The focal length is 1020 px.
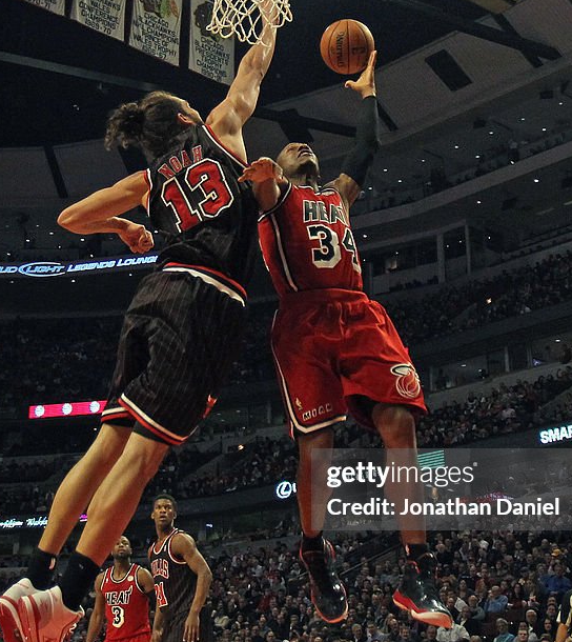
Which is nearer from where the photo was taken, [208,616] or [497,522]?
[208,616]

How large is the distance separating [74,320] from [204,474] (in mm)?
9176

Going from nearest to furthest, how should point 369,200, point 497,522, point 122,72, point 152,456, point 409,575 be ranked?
point 152,456 → point 409,575 → point 497,522 → point 122,72 → point 369,200

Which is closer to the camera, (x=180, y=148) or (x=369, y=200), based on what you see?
(x=180, y=148)

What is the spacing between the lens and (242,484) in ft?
108

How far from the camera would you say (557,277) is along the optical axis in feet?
105

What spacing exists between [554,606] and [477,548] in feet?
21.2

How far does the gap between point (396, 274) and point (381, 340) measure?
32261 mm

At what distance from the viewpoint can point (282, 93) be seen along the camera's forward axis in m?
32.0

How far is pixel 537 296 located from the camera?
31.5m

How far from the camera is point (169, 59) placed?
69.5 feet

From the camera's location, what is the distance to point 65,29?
92.4 feet

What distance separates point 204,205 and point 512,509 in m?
21.2

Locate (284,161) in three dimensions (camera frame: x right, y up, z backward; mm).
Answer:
(-9, 881, -5612)

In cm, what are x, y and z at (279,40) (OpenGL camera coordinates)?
(-19, 786, -2845)

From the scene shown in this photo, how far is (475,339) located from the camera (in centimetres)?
3184

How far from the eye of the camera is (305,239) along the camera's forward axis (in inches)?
211

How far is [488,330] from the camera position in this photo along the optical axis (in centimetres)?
3169

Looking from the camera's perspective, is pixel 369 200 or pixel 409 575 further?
pixel 369 200

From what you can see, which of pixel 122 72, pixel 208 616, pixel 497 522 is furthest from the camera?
pixel 122 72

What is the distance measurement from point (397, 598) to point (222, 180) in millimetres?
2126

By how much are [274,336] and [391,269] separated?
32.2 m

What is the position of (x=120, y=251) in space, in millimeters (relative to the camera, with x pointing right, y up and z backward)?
(-6027, 2546, -36853)
